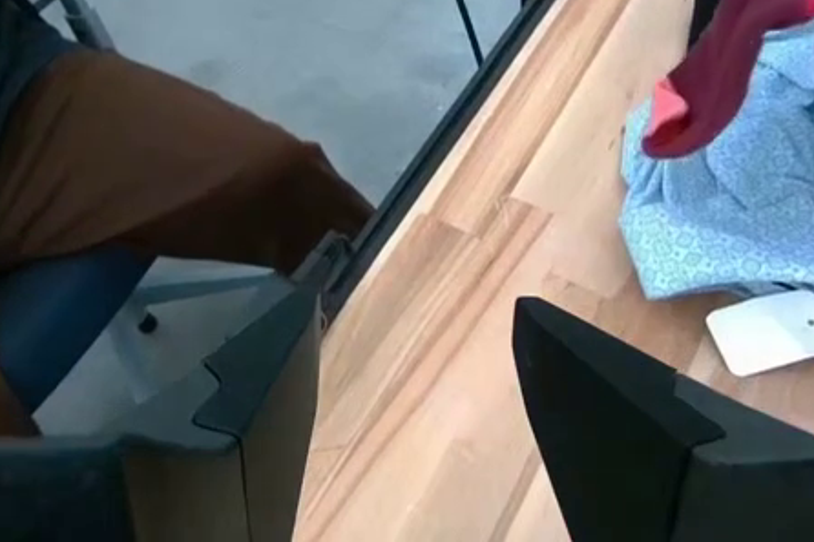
In the frame, which way do you look from the light blue garment located at (798, 207) to find the white tag: down or up?

down

State whether the gripper appears to the left or right of the white tag in the photo.

left

Tell me: does a rightward step of the gripper take it away from the light blue garment located at (798, 207)?

no

Suppose the gripper extends 0.09 m forward. Do the fingertips end up beyond the point level with the light blue garment located at (798, 207)?

no

